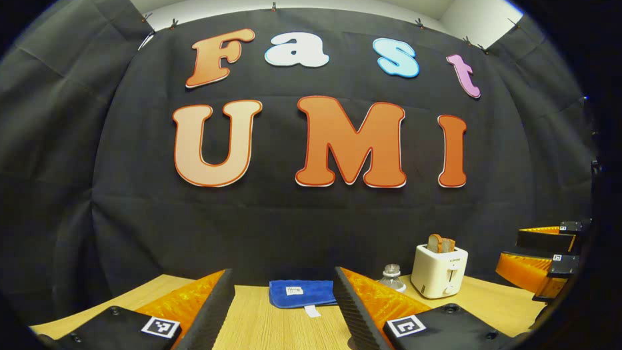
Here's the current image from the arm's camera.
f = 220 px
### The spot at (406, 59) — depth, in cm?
73.0 centimetres

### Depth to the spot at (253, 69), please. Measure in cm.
65.1 centimetres

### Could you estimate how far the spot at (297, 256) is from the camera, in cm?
60.8 centimetres

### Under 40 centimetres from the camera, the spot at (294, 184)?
no

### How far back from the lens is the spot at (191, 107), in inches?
24.0 inches

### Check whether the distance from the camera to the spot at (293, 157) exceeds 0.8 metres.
no

